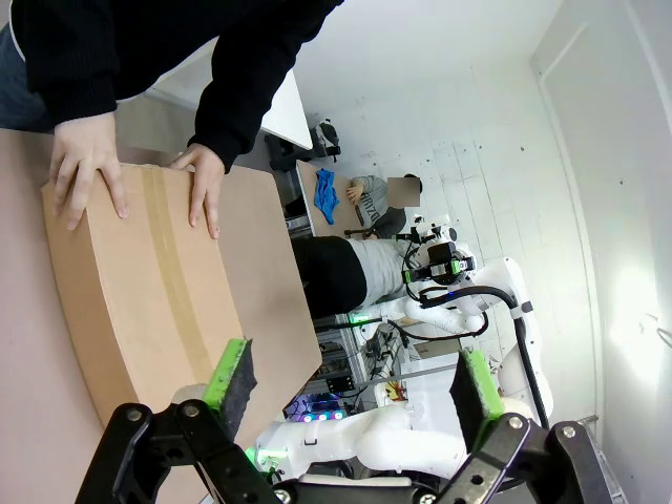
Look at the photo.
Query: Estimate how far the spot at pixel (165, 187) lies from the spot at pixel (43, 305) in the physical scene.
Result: 9.2 in.
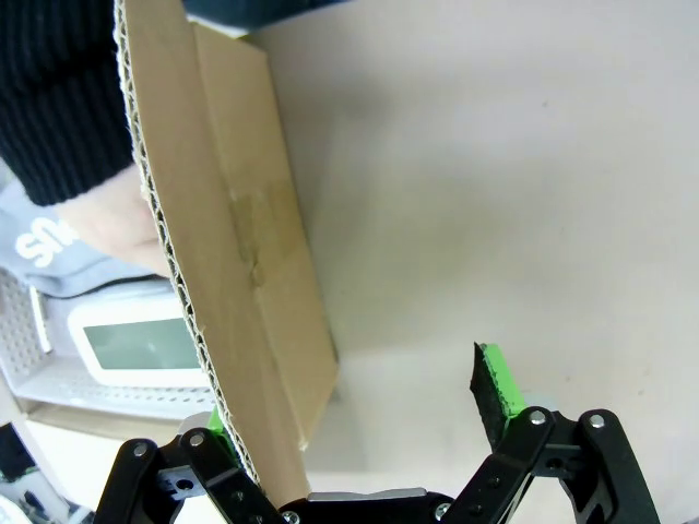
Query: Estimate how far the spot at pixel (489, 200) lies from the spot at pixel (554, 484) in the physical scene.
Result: 11.2 in.
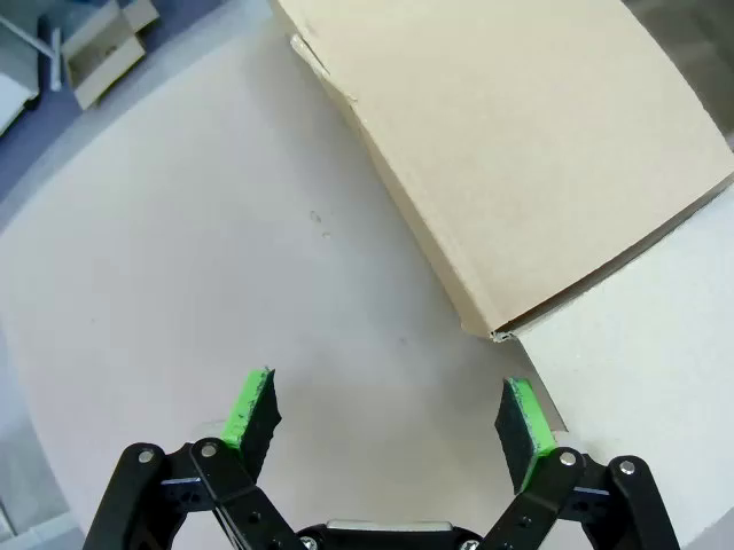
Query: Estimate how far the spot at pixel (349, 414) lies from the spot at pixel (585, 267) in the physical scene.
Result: 6.4 in.
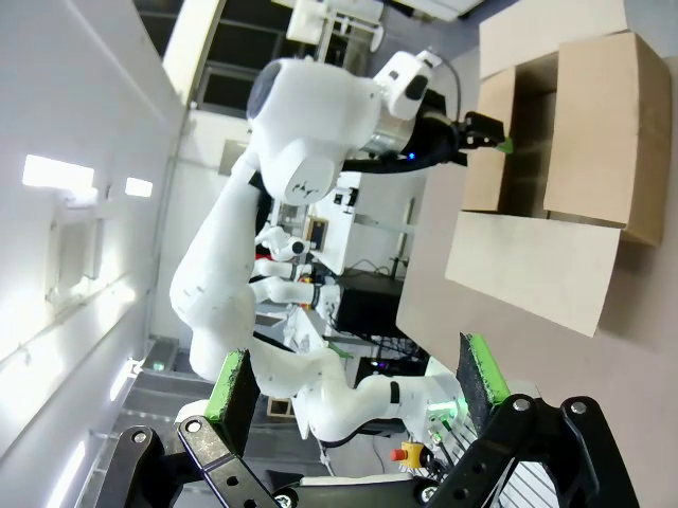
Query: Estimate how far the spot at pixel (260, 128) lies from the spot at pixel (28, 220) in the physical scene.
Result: 84.0 in.
